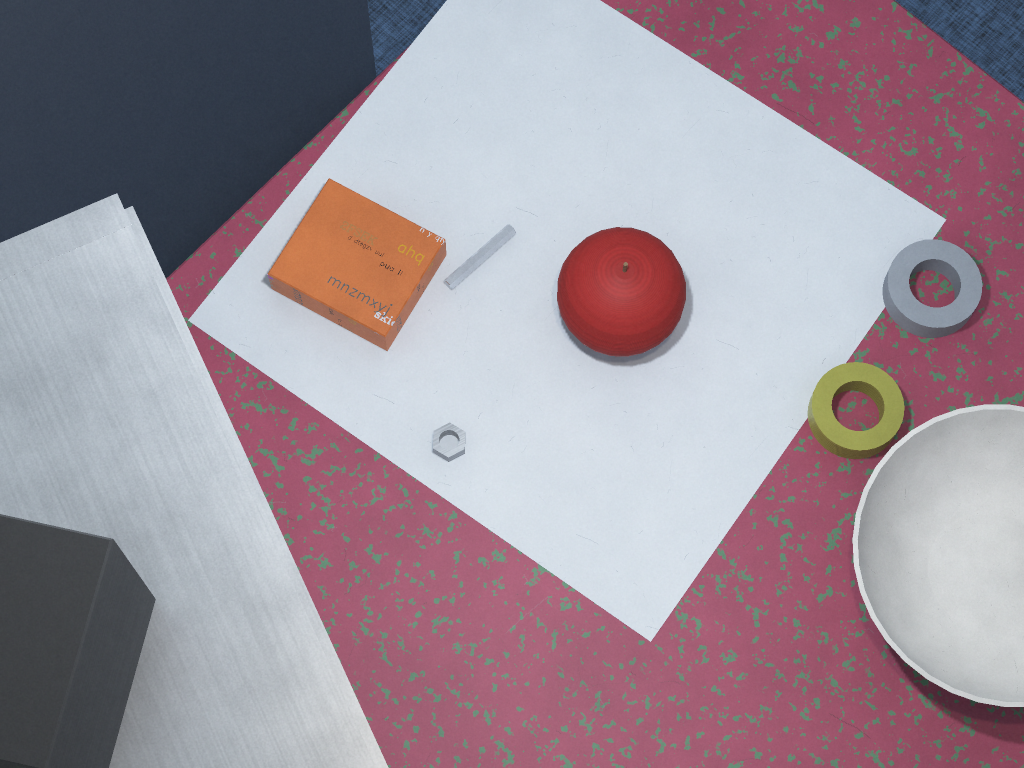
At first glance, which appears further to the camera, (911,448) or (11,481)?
(911,448)

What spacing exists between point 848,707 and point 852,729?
0.013m

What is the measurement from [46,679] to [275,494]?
604 mm

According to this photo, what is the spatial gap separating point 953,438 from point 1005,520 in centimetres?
6.2

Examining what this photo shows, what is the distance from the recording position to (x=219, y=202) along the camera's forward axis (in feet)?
7.372

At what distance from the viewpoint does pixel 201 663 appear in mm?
785

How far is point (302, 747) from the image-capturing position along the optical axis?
0.776 m

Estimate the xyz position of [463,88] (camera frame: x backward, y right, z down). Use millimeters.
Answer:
(-1376, -31, -190)

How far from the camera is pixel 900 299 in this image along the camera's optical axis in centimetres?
131.3

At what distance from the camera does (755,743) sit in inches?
49.08

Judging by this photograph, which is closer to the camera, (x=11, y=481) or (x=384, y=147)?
(x=11, y=481)

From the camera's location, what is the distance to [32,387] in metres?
0.818

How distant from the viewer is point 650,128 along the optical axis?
1.368 m

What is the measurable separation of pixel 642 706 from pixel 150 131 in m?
0.953

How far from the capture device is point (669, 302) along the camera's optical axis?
4.160 ft

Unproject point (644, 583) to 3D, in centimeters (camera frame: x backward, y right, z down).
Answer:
(-127.5, 7.9, 11.9)

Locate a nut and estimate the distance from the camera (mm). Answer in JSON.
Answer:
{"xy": [449, 431], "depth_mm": 1297}

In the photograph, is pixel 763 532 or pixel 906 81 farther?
pixel 906 81
